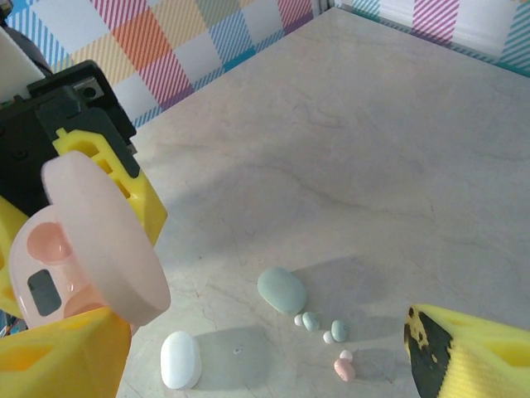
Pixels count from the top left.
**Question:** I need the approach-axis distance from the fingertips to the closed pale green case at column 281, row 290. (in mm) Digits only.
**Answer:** 211

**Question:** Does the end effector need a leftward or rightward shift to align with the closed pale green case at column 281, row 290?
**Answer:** right

